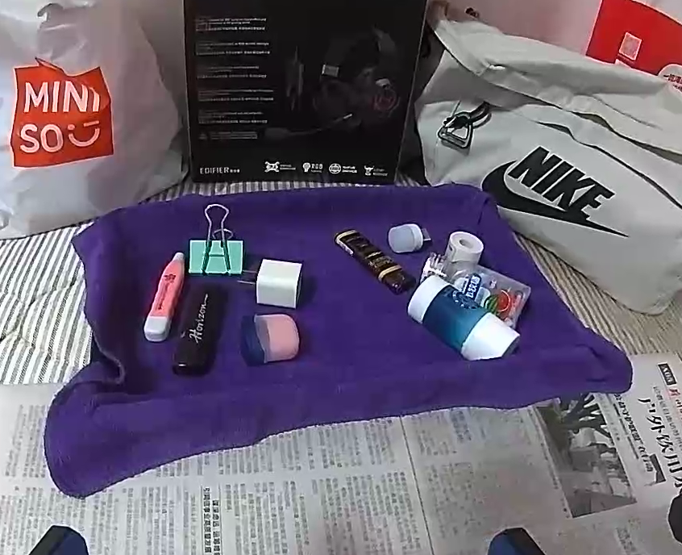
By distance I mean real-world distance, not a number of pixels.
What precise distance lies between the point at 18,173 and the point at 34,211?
0.151ft

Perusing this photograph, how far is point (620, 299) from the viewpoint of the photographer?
429mm

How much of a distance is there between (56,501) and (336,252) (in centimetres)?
28.2

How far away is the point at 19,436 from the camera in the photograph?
247 millimetres

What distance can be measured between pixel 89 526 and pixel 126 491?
0.097 ft

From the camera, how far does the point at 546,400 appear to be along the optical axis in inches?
12.65

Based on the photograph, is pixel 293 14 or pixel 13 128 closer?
pixel 13 128

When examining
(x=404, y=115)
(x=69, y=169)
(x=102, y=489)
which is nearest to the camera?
(x=102, y=489)

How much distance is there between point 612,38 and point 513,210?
0.272 meters

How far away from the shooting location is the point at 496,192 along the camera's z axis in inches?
18.16

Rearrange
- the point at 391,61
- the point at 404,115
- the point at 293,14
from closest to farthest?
1. the point at 293,14
2. the point at 391,61
3. the point at 404,115

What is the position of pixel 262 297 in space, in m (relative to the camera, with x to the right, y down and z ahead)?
(-0.055, 0.013, 0.345)

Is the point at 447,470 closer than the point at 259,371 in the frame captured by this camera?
Yes

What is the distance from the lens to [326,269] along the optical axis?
1.284ft

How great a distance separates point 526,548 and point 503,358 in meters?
0.216

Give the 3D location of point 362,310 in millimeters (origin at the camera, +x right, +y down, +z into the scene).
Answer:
(16, 24, 360)

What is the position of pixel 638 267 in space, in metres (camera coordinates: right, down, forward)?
(0.273, -0.024, 0.400)

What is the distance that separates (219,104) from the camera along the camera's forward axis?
1.433 feet

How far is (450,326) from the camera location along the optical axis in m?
0.326

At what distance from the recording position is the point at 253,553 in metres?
0.219

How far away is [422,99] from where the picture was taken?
48.5 centimetres

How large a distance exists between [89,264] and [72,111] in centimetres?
12.3

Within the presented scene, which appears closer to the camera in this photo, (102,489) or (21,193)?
(102,489)
